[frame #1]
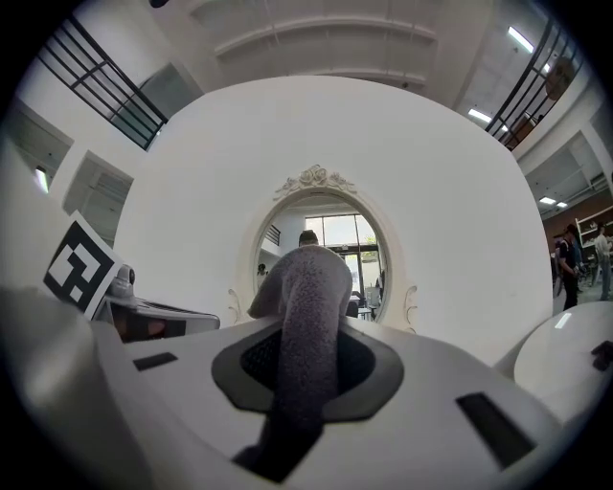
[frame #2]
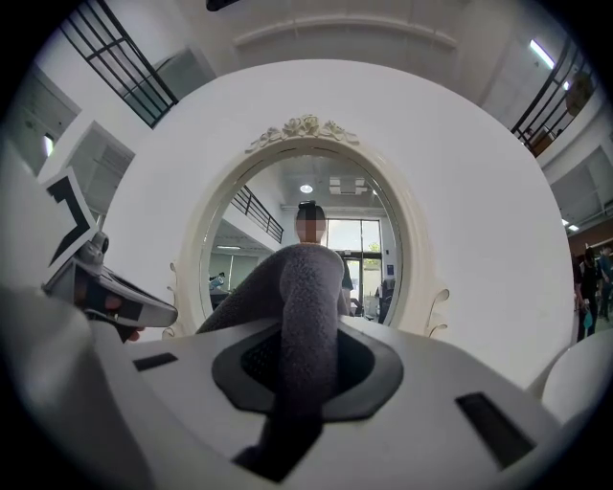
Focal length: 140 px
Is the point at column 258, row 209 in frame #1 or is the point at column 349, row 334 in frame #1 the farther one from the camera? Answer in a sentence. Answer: The point at column 258, row 209 in frame #1 is deeper.
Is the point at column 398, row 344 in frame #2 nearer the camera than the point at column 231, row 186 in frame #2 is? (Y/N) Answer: Y
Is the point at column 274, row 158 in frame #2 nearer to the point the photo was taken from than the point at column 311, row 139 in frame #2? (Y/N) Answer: N
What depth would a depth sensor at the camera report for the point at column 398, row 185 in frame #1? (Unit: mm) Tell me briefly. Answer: Somewhere near 462 mm.
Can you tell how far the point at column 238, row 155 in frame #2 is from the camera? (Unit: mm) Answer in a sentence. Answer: That's 347 mm.
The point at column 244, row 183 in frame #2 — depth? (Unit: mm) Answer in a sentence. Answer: The point at column 244, row 183 in frame #2 sits about 388 mm away.
